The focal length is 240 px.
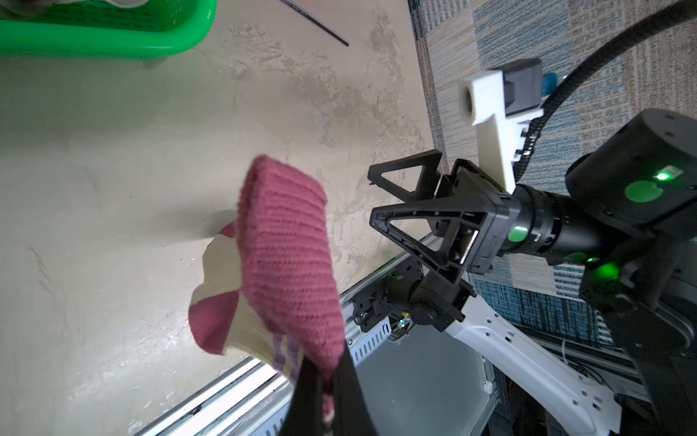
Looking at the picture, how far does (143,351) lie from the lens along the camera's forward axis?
0.27 meters

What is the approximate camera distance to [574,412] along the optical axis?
0.31 m

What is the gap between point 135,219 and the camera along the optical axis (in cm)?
26.8

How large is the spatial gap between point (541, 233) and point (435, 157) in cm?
11.2

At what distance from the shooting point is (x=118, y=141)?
26.1cm

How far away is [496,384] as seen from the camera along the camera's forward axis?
758 mm

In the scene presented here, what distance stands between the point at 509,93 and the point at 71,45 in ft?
1.03

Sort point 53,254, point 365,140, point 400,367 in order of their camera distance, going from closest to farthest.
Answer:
1. point 53,254
2. point 365,140
3. point 400,367

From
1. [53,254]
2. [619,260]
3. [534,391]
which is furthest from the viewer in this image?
[534,391]

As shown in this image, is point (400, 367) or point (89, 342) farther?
point (400, 367)

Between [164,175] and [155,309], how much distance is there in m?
0.14

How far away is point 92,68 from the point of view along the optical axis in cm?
25.0

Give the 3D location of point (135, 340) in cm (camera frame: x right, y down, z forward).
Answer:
(-22.0, 13.2, 26.7)

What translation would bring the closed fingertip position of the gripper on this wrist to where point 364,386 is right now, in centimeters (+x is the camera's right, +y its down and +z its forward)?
(5.0, 25.5, 35.9)

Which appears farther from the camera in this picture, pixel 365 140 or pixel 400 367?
pixel 400 367

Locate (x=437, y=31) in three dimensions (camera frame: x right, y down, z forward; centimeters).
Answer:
(23.9, -40.0, 57.8)

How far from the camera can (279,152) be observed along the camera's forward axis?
1.200 feet

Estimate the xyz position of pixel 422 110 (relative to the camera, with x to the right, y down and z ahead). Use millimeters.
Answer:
(204, -226, 582)

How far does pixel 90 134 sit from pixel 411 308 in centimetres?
46.1

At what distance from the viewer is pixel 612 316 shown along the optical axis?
0.20 metres

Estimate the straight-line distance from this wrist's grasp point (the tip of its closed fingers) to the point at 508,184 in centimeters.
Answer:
17.6

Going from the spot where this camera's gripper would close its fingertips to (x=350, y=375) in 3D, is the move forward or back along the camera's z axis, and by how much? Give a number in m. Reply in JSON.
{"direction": "back", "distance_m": 0.023}

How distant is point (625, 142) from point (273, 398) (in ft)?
1.51

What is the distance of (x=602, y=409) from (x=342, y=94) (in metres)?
0.56

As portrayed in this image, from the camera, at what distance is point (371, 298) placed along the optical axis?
1.504 feet

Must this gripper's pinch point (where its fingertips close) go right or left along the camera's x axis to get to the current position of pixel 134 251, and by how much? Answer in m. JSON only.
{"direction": "left", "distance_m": 0.222}

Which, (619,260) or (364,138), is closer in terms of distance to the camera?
(619,260)
